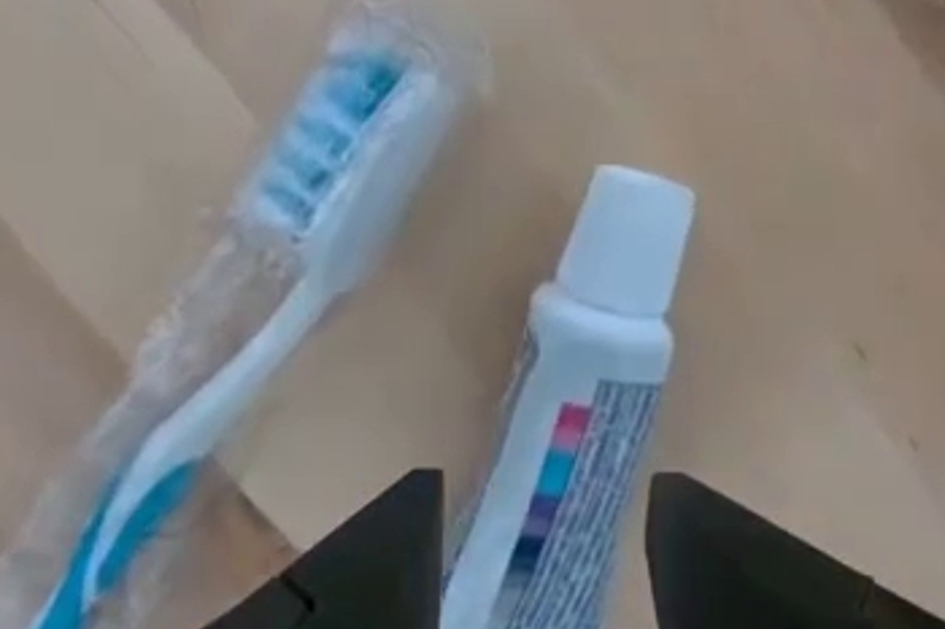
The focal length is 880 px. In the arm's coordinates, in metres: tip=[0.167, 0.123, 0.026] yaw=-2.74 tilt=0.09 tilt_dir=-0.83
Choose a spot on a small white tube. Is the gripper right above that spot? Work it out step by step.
Small white tube: pixel (573, 457)
Where the gripper would land: (558, 442)
Gap right in the image ≈ 0.002 m
Gap up in the image ≈ -0.002 m
Image right, in the arm's axes = (cos(yaw), sin(yaw)) = (cos(-2.74), sin(-2.74)) = (-0.920, -0.391)
Image up, in the arm's axes = (-sin(yaw), cos(yaw)) = (0.391, -0.920)
Move = gap right × image right + gap up × image up = 0.002 × (-0.920, -0.391) + (-0.002) × (0.391, -0.920) = (-0.003, 0.001) m
Target = tip + move = (0.167, 0.123) + (-0.003, 0.001) = (0.164, 0.124) m
Distance to move = √((-0.003)² + 0.001²) = 0.003 m
Lined up (within 0.02 m)? 0.003 < 0.02, so yes
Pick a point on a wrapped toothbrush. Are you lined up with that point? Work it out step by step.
Wrapped toothbrush: pixel (230, 403)
Where the gripper would land: (558, 442)
Gap right in the image ≈ -0.051 m
Gap up in the image ≈ 0.002 m
Image right, in the arm's axes = (cos(yaw), sin(yaw)) = (cos(-2.74), sin(-2.74)) = (-0.920, -0.391)
Image up, in the arm's axes = (-sin(yaw), cos(yaw)) = (0.391, -0.920)
Move = gap right × image right + gap up × image up = -0.051 × (-0.920, -0.391) + 0.002 × (0.391, -0.920) = (0.048, 0.018) m
Target = tip + move = (0.167, 0.123) + (0.048, 0.018) = (0.215, 0.141) m
Distance to move = √(0.048² + 0.018²) = 0.051 m
Lined up (within 0.02 m)? 0.051 ≥ 0.02, so no
